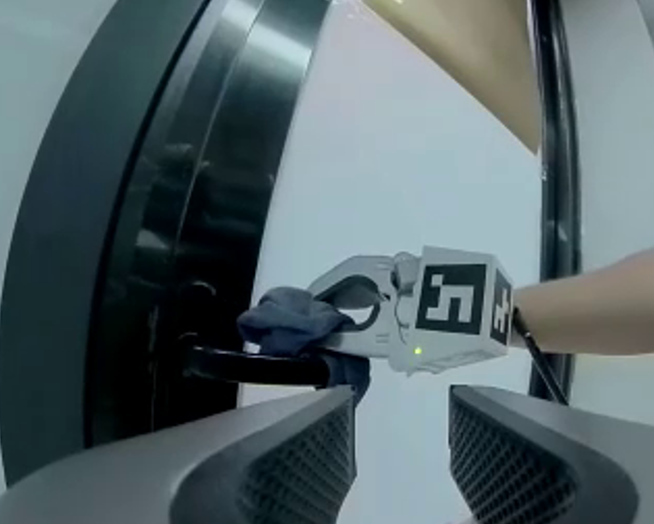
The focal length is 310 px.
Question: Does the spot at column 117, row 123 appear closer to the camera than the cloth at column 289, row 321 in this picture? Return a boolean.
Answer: true

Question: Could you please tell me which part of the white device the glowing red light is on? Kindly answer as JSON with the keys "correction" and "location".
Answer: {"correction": "The light is yellow-green, not red.", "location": "lower left part of the device's boxy body"}

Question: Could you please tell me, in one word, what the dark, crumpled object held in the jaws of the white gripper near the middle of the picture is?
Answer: Cloth

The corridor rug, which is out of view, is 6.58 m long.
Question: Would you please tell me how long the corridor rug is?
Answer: 6.58 m long

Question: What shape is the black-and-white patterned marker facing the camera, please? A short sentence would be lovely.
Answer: The marker is roughly square.

